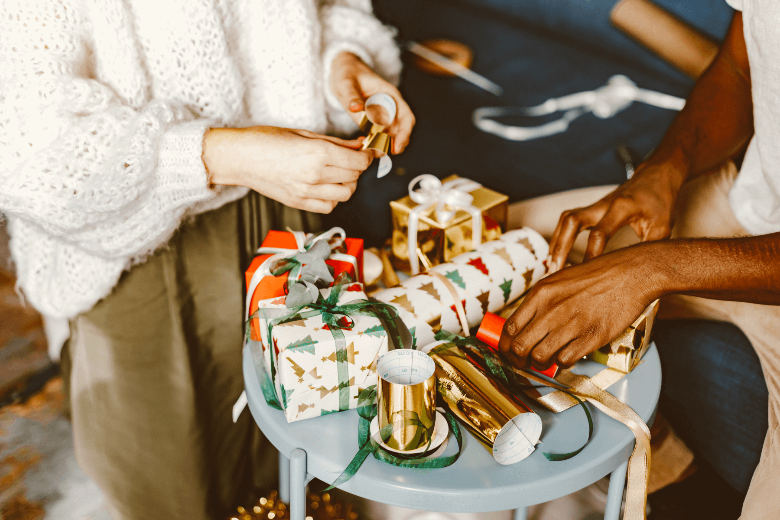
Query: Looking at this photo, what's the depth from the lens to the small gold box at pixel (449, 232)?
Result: 0.810 m.
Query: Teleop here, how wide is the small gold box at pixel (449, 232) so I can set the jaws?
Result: 0.096 m.
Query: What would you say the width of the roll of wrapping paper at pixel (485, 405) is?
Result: 0.050 m.
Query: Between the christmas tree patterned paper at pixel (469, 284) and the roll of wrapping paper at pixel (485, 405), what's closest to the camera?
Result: The roll of wrapping paper.
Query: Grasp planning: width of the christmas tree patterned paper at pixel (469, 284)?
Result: 0.072 m.
